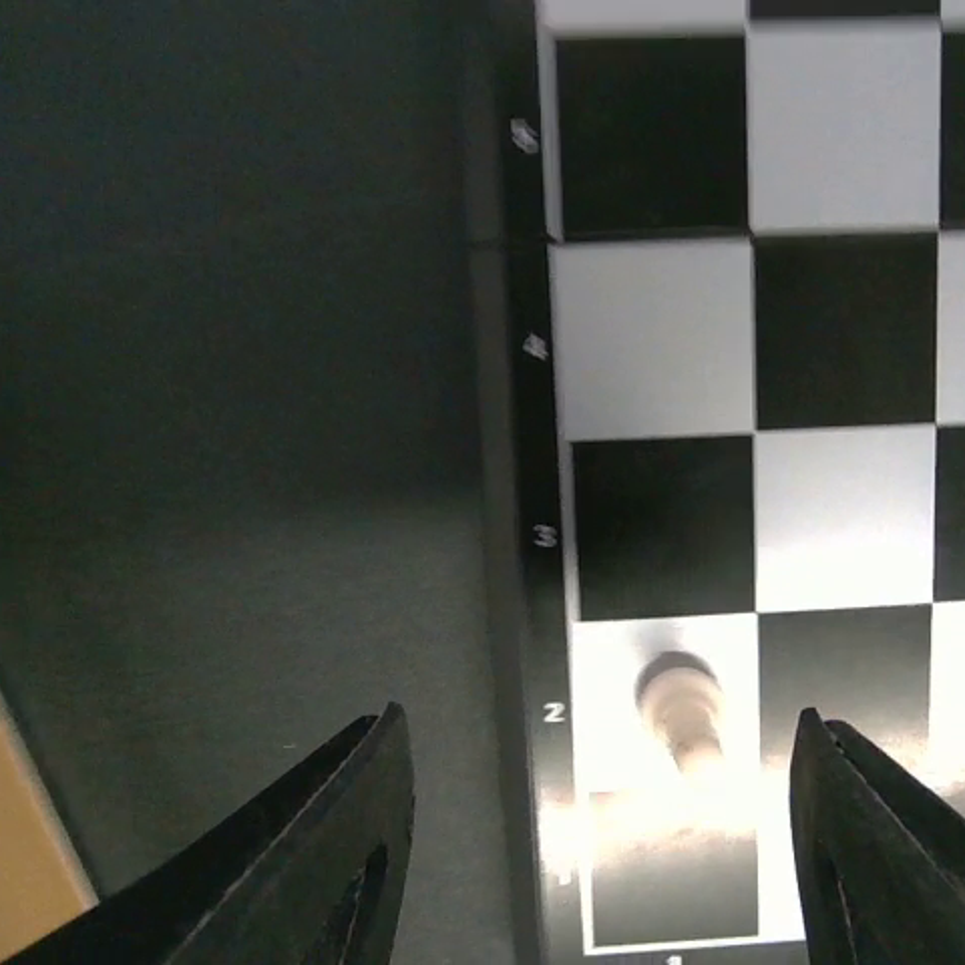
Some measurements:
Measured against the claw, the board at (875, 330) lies right.
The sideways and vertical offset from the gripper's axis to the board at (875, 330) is 1.8 in to the right and 1.5 in up.
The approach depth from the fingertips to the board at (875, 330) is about 2.3 in.
